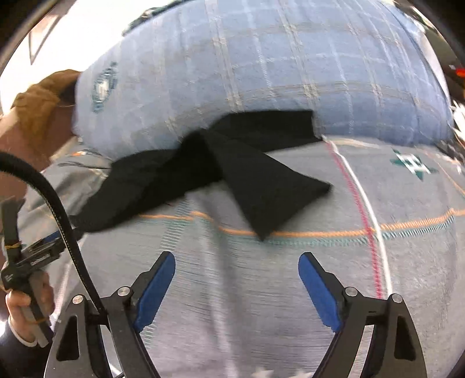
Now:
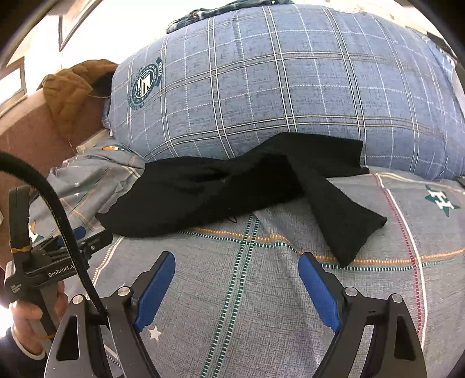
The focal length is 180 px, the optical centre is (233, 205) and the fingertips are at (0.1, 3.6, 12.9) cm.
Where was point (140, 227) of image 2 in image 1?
[102, 222]
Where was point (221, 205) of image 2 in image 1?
[159, 192]
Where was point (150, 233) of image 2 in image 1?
[106, 225]
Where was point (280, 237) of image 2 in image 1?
[202, 214]
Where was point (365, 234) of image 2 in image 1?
[299, 203]
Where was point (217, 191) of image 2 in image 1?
[149, 179]
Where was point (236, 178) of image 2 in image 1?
[163, 165]
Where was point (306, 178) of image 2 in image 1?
[227, 155]
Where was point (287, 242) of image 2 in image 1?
[207, 218]
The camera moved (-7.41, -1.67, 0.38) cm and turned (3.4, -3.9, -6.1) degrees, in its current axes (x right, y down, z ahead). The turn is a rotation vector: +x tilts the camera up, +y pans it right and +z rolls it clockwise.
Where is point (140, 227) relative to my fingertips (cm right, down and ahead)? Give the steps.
Same point in image 1: (102, 222)
Lens distortion: too large to triangulate
Estimated depth: about 26.3 cm
Right of the camera: about -15.1 cm
Down from the camera: about 3.6 cm
Offset = (right, down, depth) - fingertips = (-15.1, 3.6, 26.3) - (0.1, 3.6, 12.9) = (-15.2, 0.0, 13.4) cm
Between the fingers? no
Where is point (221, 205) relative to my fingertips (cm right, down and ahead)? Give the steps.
Same point in image 1: (159, 192)
Lens distortion: too large to triangulate
Estimated depth: about 22.3 cm
Right of the camera = (x - centre x) * depth / focal length = (221 - 233) * 22.3 / 180 = -1.5 cm
Down from the camera = (y - centre y) * depth / focal length = (205 - 205) * 22.3 / 180 = 0.0 cm
Offset = (right, down, depth) - fingertips = (-1.5, 0.0, 22.3) - (0.1, 3.6, 12.9) = (-1.6, -3.6, 9.4) cm
Between the fingers? no
